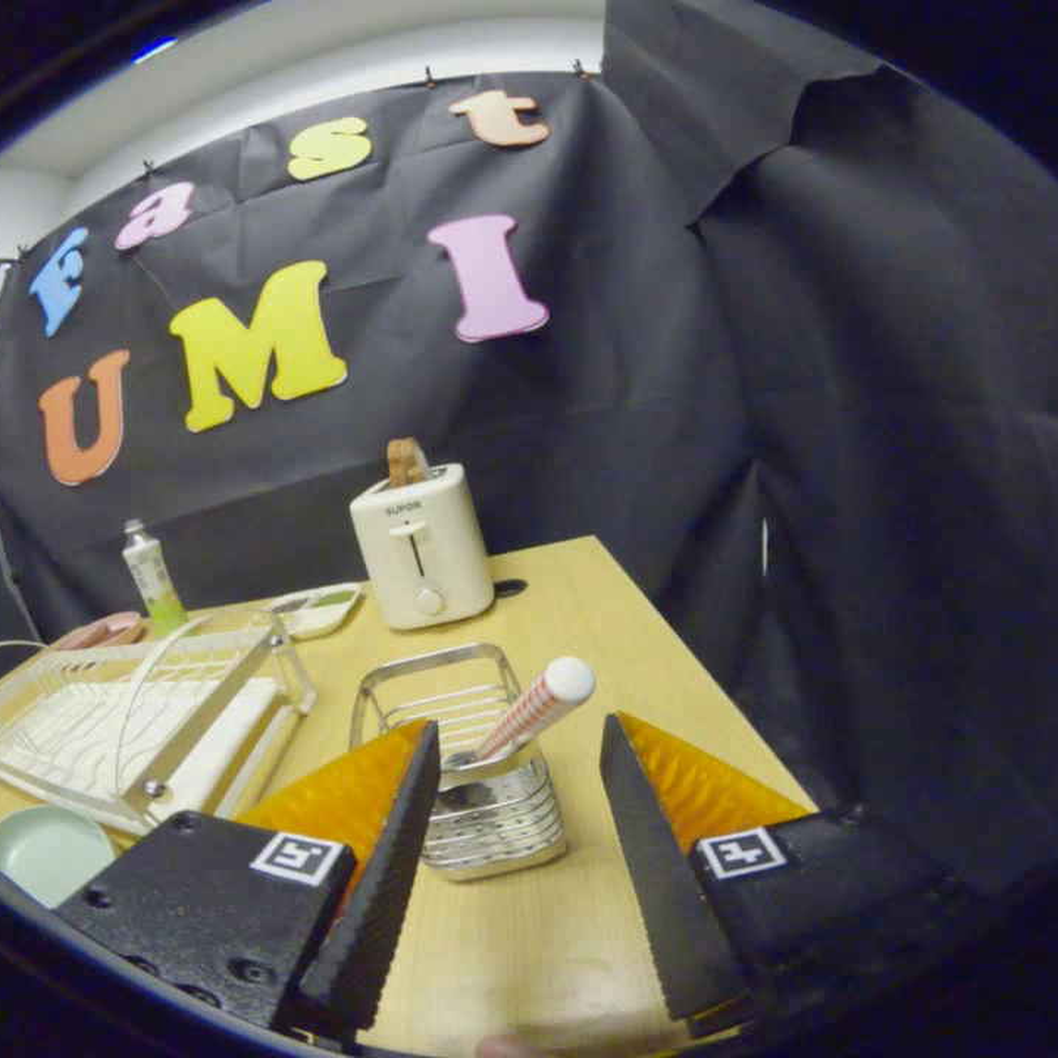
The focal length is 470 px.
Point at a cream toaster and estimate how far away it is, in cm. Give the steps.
Location: (422, 547)
Endpoints: (363, 562), (479, 530)
Span in pixels = √((479 − 363)² + (562 − 530)²) = 120 px
True span ≈ 12.9 cm
Depth = focal length × true span / span in pixels = 470 × 12.9 / 120 = 50.5 cm
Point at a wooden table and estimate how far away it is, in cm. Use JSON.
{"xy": [595, 617], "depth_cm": 46.0}
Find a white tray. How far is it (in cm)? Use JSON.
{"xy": [316, 607], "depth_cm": 61.2}
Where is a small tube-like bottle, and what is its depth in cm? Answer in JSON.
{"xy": [150, 573], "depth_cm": 53.0}
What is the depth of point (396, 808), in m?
0.090
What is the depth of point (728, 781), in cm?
9.3
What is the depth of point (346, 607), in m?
0.591
